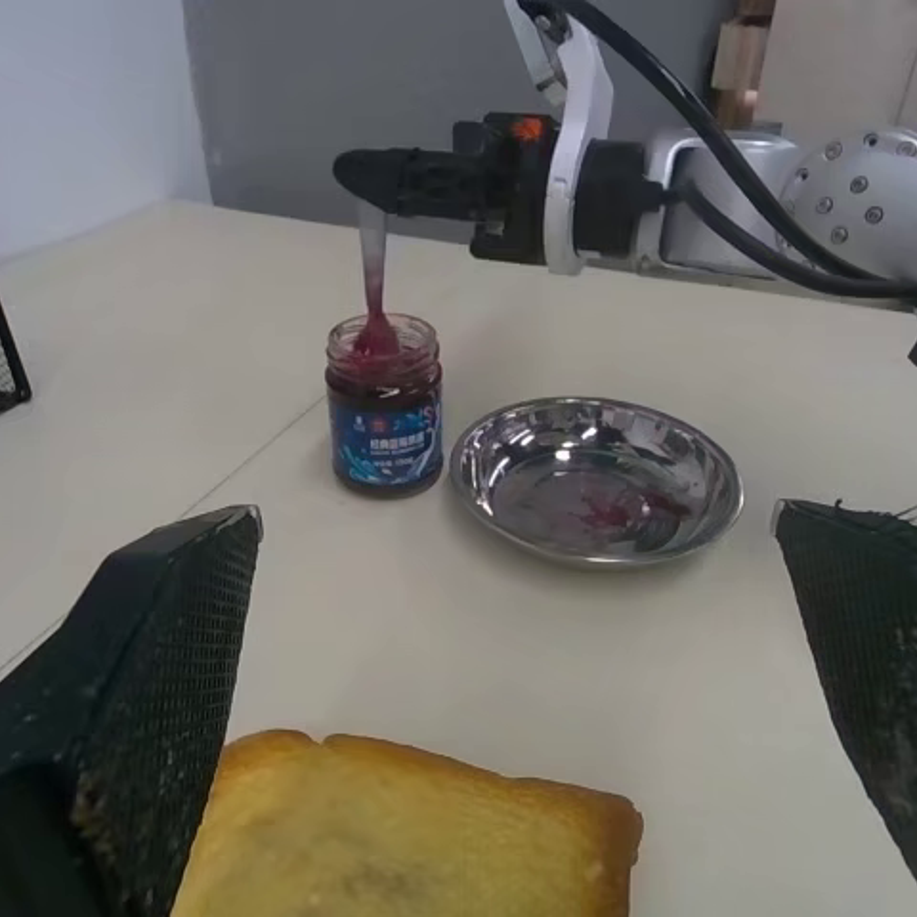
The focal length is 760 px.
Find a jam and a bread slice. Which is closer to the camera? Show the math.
Jam: pixel (384, 392), depth ≈ 34.4 cm
Bread slice: pixel (346, 826), depth ≈ 21.4 cm
Depths: 21.4 < 34.4
Answer: bread slice
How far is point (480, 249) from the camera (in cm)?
31.8
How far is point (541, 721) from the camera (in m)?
0.273
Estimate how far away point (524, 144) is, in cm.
28.4
